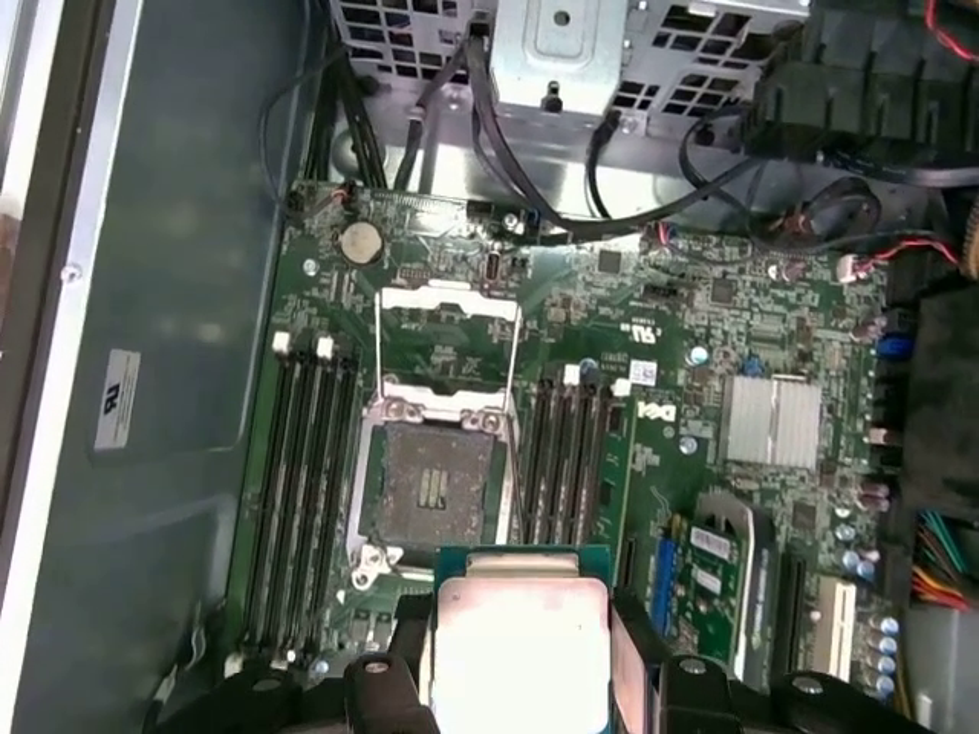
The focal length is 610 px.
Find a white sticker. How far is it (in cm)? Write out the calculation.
Location: (117, 401)
Endpoints: (109, 449), (124, 350)
Apparent size = sqrt((124 - 109)^2 + (449 - 350)^2) = 100 px
Physical size: about 3.0 cm
Distance = focal length * physical size / apparent size = 610 * 3.0 / 100 = 18.3 cm
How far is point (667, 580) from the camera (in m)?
0.279
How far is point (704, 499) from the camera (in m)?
0.267
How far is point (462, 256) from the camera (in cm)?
30.1
